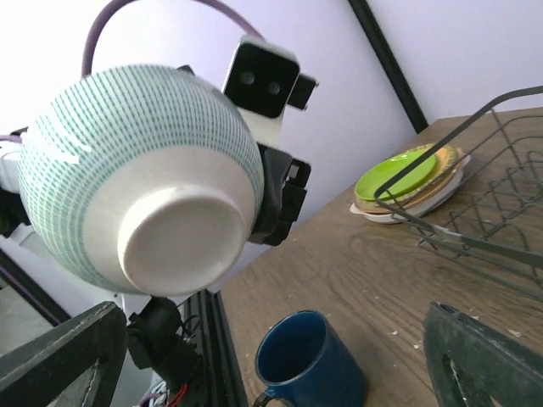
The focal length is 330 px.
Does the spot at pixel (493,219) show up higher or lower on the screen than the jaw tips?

Higher.

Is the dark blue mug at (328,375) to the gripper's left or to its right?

Right.

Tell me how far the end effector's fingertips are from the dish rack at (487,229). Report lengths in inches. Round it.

17 inches.

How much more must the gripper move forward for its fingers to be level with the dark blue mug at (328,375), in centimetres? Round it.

14 centimetres.

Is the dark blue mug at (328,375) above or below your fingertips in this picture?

Below.

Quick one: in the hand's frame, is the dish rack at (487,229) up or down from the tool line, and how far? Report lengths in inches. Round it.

6 inches down.

